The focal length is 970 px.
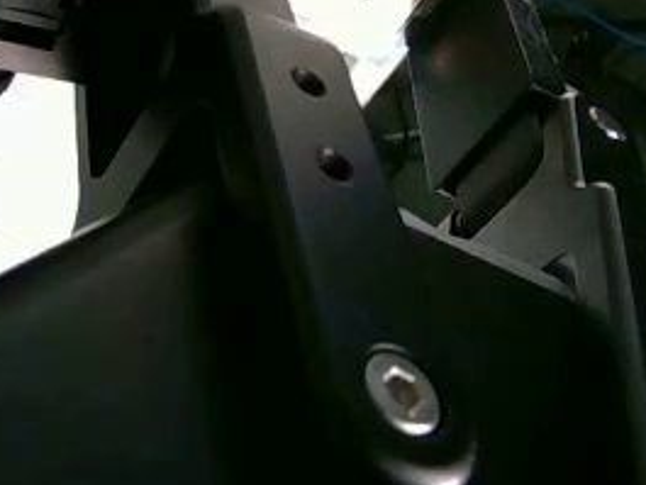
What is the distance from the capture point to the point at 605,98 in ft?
4.65

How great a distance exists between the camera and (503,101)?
134 millimetres

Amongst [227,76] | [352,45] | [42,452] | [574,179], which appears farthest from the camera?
[352,45]

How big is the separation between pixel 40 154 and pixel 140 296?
342 millimetres

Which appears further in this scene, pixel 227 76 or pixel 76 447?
pixel 227 76

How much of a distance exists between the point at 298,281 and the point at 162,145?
0.03 meters

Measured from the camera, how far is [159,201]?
0.08 meters

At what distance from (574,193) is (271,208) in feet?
0.16

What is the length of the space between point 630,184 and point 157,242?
2.37 inches

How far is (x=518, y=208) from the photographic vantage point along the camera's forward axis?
0.398 feet

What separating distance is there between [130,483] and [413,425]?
0.02 metres

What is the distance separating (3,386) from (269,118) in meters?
0.03

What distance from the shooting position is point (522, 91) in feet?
0.43

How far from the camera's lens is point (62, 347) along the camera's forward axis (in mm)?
67

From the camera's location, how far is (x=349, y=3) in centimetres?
15.5

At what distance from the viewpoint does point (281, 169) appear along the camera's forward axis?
0.258 feet

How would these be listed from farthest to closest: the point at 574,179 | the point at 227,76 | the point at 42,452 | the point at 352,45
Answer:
the point at 352,45
the point at 574,179
the point at 227,76
the point at 42,452

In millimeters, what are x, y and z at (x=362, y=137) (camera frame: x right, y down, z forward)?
(4, -10, 89)

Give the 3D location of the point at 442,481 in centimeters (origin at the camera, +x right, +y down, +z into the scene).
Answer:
(0.8, 1.6, 6.7)

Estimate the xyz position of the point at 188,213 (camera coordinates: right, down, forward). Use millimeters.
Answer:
(-11, -3, 82)

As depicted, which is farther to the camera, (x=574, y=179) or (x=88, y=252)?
(x=574, y=179)

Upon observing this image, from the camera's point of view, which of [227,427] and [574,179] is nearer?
[227,427]

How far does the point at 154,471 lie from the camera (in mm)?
64
